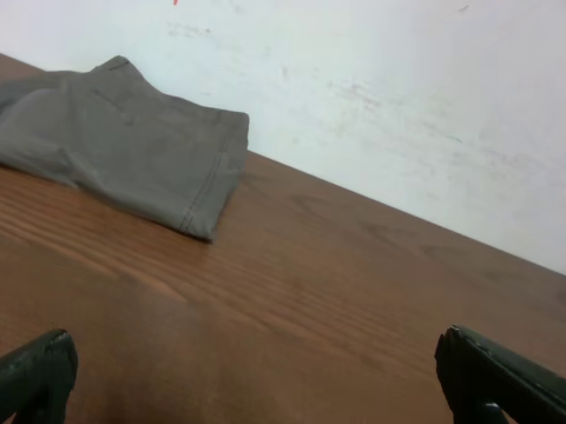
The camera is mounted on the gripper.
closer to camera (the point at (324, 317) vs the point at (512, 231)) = the point at (324, 317)
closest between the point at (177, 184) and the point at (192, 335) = the point at (192, 335)
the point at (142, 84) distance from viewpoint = 50.8 centimeters
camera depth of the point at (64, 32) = 52.4 centimeters
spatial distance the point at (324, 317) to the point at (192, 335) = 13.2 centimeters
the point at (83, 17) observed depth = 51.2 centimeters
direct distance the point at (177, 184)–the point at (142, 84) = 20.4 centimeters
